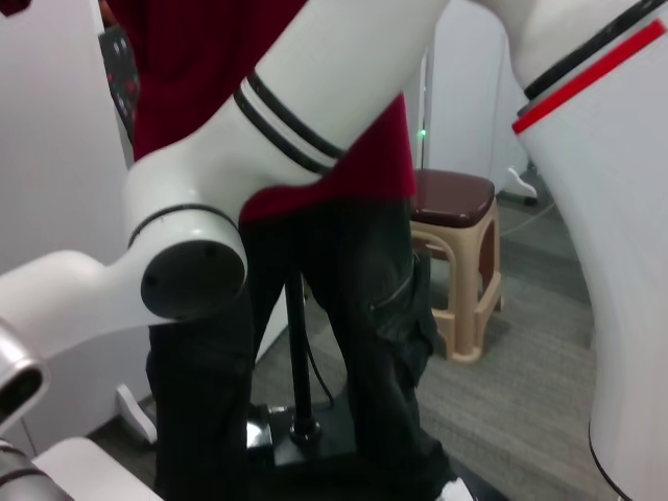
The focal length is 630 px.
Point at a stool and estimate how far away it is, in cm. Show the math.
Position in the image: (454, 262)
Edge pixels: (453, 172), (459, 361)
Apparent span = √((459 − 453)² + (361 − 172)²) = 189 px
Real span ≈ 55.0 cm
Depth = focal length × real span / apparent span = 630 × 55.0 / 189 = 183.3 cm
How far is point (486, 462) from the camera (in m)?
1.531
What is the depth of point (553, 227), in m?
2.461
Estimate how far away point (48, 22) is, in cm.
118.7
